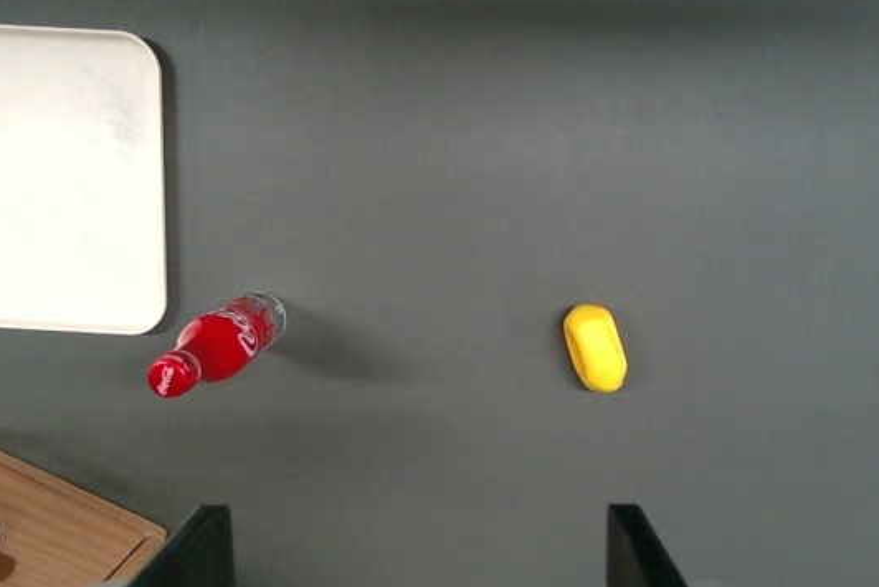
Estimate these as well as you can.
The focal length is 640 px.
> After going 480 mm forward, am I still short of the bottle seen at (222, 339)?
no
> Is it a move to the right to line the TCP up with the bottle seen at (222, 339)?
no
